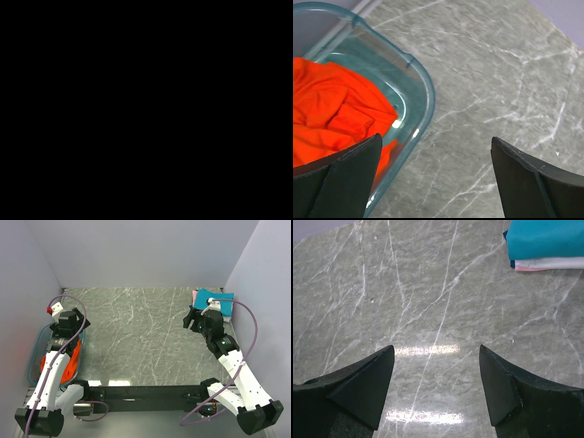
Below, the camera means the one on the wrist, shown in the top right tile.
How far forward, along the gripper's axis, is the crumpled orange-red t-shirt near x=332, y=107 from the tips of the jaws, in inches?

4.6 inches

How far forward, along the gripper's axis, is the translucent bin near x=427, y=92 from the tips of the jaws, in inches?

5.1 inches

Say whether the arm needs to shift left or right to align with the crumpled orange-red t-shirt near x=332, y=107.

Left

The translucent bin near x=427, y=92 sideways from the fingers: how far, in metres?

0.020 metres to the left

